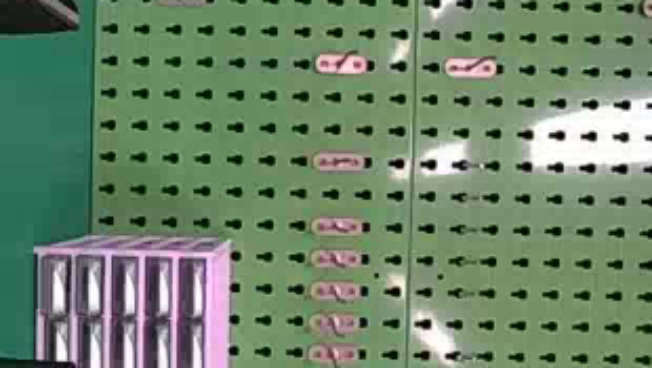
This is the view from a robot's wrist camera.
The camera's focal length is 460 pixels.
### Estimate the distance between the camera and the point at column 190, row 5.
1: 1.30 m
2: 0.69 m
2

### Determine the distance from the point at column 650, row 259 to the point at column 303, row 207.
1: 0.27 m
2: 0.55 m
2

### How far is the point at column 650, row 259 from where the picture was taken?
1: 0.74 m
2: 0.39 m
1

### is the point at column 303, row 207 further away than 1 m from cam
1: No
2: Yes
1

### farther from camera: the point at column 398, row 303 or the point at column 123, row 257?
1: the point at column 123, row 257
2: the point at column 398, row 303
2

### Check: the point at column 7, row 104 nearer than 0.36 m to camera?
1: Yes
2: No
2

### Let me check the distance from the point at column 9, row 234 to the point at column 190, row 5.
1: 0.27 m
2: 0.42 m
2

